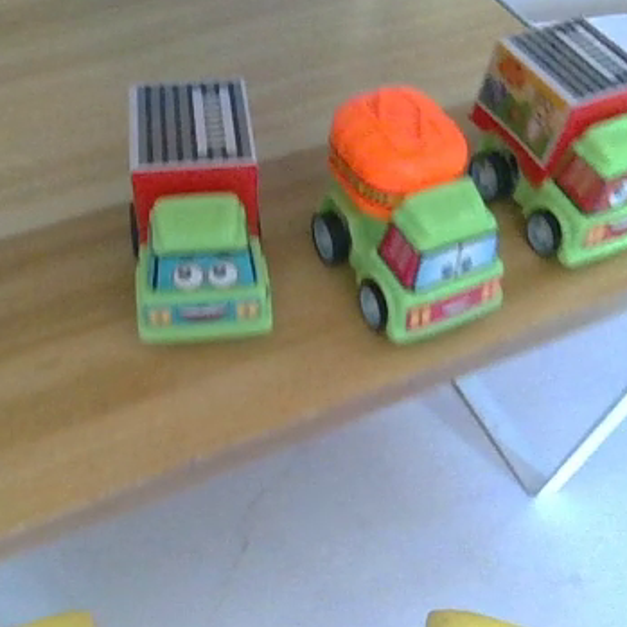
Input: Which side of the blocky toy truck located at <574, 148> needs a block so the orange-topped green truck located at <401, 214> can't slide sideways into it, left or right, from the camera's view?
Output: left
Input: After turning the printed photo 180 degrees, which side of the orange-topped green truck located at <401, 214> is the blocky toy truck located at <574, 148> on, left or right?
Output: left
